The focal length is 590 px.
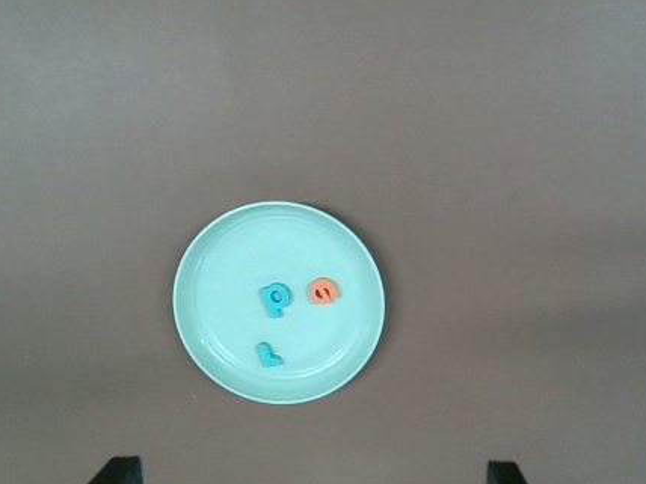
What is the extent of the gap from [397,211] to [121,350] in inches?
12.26

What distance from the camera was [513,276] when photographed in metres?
0.550

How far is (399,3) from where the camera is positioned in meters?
0.511

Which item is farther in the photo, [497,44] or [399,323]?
[399,323]

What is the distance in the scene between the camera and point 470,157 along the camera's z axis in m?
0.531

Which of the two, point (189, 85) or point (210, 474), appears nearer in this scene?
point (189, 85)

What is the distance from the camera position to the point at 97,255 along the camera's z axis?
58.2cm

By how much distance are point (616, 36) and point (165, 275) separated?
0.469 meters

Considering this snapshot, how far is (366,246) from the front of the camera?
55.6 cm

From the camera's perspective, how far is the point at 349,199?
1.801 ft

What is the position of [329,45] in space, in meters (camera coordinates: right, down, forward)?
(0.007, -0.173, 0.523)

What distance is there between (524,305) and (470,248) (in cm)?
7.9

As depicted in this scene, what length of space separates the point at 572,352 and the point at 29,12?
59.7 cm

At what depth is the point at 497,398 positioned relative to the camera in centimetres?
57.6

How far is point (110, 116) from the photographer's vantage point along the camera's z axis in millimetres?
553

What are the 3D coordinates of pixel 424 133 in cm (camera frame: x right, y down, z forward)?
(9.3, -9.9, 53.1)

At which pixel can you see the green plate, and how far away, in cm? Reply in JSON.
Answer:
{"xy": [227, 290], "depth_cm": 57.2}
